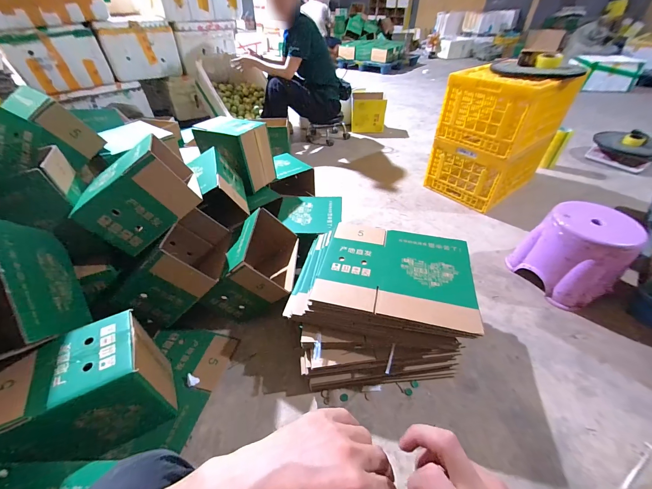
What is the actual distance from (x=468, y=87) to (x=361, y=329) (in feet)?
4.026

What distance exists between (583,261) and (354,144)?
1.655 meters

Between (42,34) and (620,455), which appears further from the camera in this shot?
(42,34)

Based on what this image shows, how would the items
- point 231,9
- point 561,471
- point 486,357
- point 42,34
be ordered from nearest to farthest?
point 561,471
point 486,357
point 42,34
point 231,9

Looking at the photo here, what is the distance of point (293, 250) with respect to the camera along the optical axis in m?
1.066

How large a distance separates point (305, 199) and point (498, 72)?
1.148 metres

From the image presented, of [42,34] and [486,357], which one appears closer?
[486,357]

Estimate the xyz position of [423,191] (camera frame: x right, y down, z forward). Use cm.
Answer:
(59.2, -32.0, 166.7)

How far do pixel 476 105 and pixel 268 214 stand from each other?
1.111m

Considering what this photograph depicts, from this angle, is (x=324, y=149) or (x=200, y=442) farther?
(x=324, y=149)

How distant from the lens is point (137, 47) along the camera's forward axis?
6.061 feet

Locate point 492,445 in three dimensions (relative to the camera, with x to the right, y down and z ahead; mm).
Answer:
(434, 524, 719)

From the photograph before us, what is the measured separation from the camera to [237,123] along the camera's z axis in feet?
3.976

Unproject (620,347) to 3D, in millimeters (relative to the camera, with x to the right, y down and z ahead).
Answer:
(941, 331, 882)

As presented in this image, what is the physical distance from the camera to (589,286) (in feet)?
3.301

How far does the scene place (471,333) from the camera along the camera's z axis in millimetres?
682

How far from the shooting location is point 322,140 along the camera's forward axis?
88.00 inches

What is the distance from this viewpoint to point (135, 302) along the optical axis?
2.951ft

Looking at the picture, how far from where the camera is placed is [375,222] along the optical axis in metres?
1.496

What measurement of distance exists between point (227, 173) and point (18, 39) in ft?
5.288

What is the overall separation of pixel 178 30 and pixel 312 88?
3.275 feet

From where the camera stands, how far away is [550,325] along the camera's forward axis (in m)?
1.005

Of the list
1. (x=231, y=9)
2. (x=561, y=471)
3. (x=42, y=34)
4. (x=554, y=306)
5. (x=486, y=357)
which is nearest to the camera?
(x=561, y=471)
